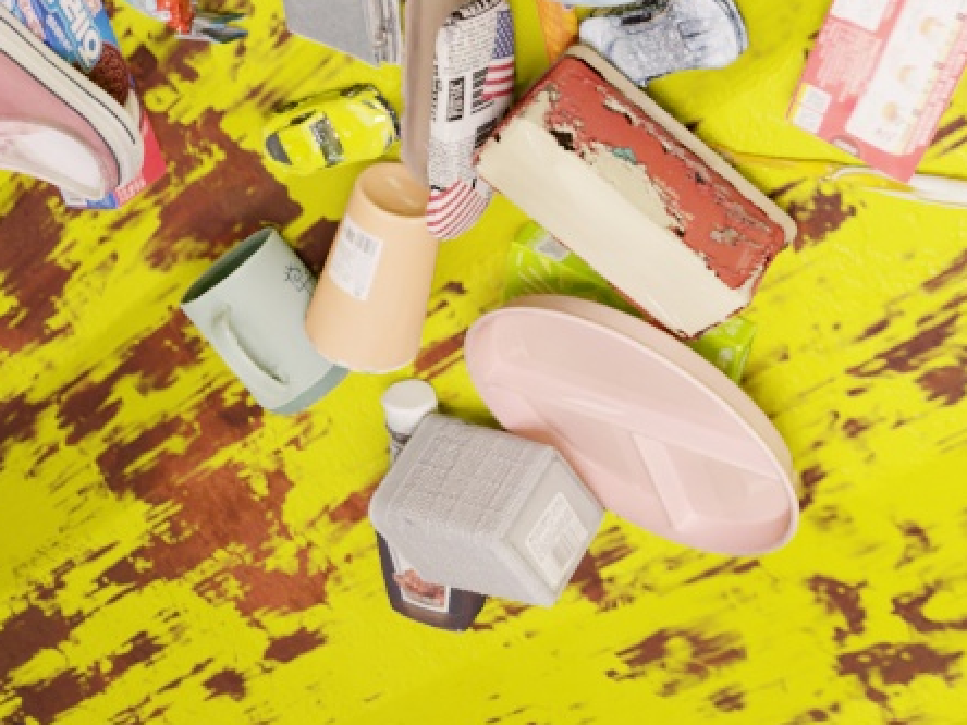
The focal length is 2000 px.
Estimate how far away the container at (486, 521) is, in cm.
129.6
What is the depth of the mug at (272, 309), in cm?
133.5
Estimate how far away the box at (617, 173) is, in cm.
112.0
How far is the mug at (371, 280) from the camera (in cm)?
127.6
